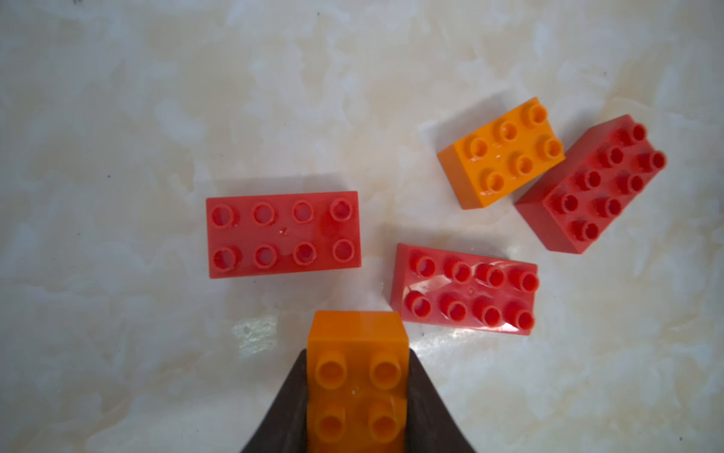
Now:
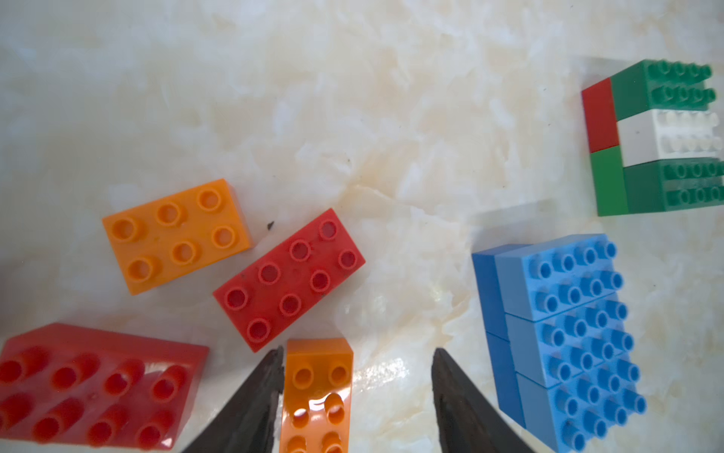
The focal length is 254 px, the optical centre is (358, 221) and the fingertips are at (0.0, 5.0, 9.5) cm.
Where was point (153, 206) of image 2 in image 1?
[495, 126]
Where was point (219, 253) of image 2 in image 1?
[545, 163]
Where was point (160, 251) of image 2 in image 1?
[501, 166]
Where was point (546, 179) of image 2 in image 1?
out of view
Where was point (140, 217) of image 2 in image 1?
[487, 136]
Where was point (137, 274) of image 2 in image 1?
[489, 187]
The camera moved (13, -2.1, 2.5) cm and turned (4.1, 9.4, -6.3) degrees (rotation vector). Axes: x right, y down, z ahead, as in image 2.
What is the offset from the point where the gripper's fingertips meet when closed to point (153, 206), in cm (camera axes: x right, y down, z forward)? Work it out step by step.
In image 1: (495, 126)
Lens distortion: small
With the camera's turn undone = (495, 126) rotated by (-4.1, -9.4, 6.3) degrees = (451, 164)
Shift in x = 451 - 153 = 298 px
Pixels from centre = 451 - 358 = 93 px
Depth = (focal length × move right - pixels from centre × move ahead) / shift = (254 × 13 - 93 × 2.5) / 298 = (3302 - 232.5) / 298 = 3069.5 / 298 = 10.3 cm
Right of the camera = (x - centre x) × depth / focal length = (153 - 358) × 10.3 / 254 = -8.3 cm
Down from the camera = (y - centre y) × depth / focal length = (206 - 221) × 10.3 / 254 = -0.6 cm
From the fingertips = (right, down, depth) - fingertips = (-8.3, -0.6, 10.3) - (0.0, 5.0, 9.5) = (-8.3, -5.6, 0.8) cm
Between the fingers? no
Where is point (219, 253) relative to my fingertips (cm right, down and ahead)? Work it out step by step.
In image 1: (545, 163)
Lens distortion: small
With the camera's turn undone = (545, 163) rotated by (-4.1, -9.4, 6.3) degrees = (489, 203)
Shift in x = 489 - 219 = 270 px
Pixels from centre = 489 - 358 = 131 px
Depth = (focal length × move right - pixels from centre × move ahead) / shift = (254 × 13 - 131 × 2.5) / 270 = (3302 - 327.5) / 270 = 2974.5 / 270 = 11.0 cm
Right of the camera = (x - centre x) × depth / focal length = (219 - 358) × 11.0 / 254 = -6.0 cm
Down from the camera = (y - centre y) × depth / focal length = (253 - 221) × 11.0 / 254 = 1.4 cm
From the fingertips = (right, down, depth) - fingertips = (-6.0, 1.4, 11.0) - (0.0, 5.0, 9.5) = (-6.0, -3.6, 1.5) cm
Between the fingers? no
